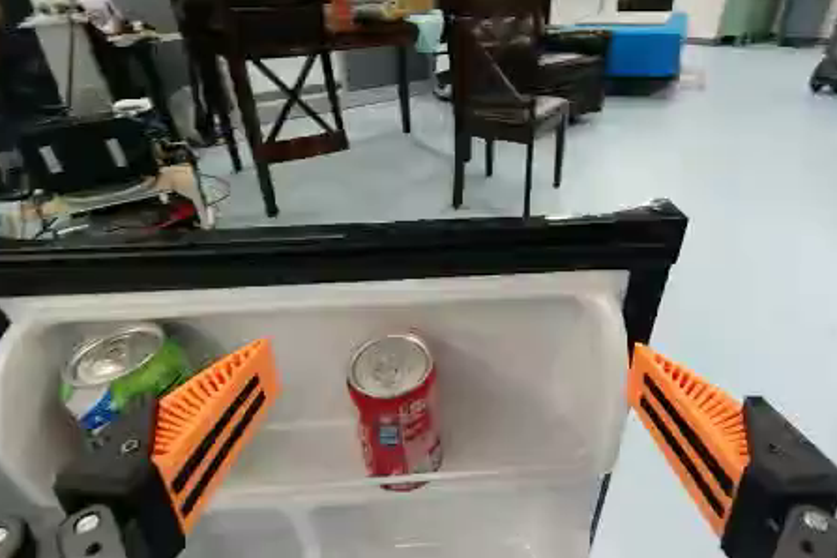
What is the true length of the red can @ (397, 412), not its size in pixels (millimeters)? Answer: 91
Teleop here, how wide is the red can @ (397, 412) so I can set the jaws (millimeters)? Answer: 50
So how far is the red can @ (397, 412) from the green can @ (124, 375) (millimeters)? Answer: 157
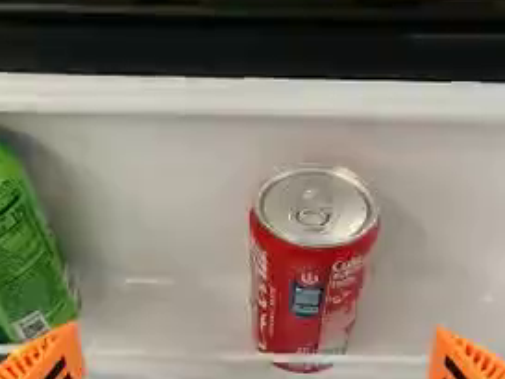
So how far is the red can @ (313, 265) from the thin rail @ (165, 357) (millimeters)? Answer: 98
